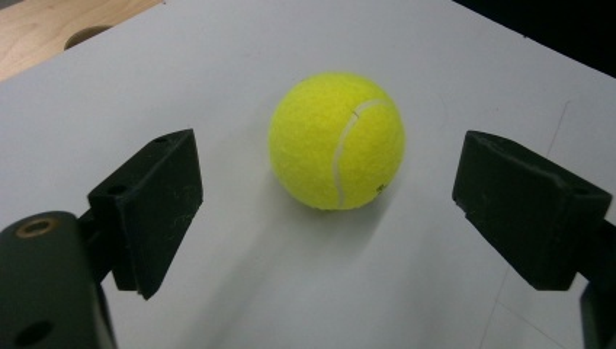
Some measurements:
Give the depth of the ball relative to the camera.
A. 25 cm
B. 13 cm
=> B
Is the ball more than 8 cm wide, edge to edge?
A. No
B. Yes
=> A
